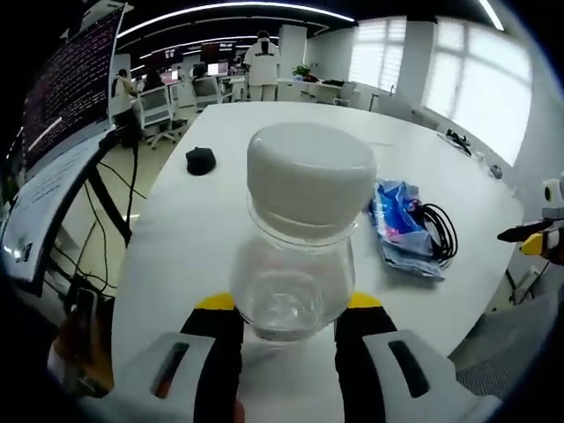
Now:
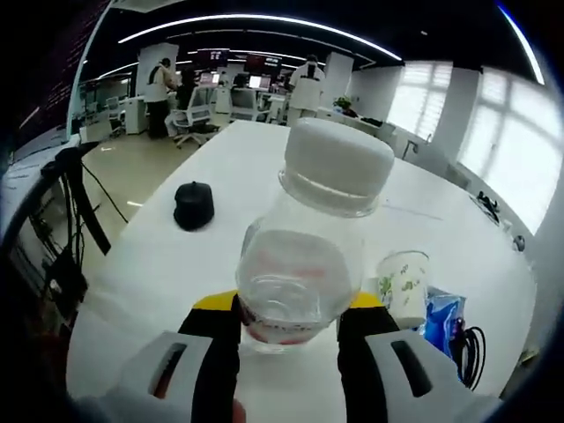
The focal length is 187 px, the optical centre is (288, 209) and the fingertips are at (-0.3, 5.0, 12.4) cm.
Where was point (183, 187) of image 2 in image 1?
[189, 151]
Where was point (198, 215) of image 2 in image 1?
[206, 163]
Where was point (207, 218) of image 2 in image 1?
[211, 165]
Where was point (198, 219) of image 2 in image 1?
[205, 167]
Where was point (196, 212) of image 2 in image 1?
[203, 162]
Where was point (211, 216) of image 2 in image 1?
[214, 164]
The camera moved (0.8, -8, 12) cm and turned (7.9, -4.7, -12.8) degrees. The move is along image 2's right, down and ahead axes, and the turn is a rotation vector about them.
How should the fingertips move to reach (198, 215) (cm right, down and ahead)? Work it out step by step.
Match in image 1: (206, 163)
Lens distortion: too large to triangulate
Estimated depth ~ 23.5 cm
Right of the camera ~ -12.3 cm
Down from the camera ~ 0.8 cm
Offset = (right, down, depth) - fingertips = (-12.3, 0.8, 23.5) - (-0.3, 5.0, 12.4) = (-12.0, -4.2, 11.1) cm
If I closed now, would that point be between the fingertips? no
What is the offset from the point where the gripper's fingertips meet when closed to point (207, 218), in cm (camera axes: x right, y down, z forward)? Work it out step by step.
Match in image 1: (211, 165)
Lens distortion: too large to triangulate
Estimated depth ~ 24.7 cm
Right of the camera ~ -11.4 cm
Down from the camera ~ 1.2 cm
Offset = (right, down, depth) - fingertips = (-11.4, 1.2, 24.7) - (-0.3, 5.0, 12.4) = (-11.1, -3.8, 12.3) cm
If I closed now, would that point be between the fingertips? no
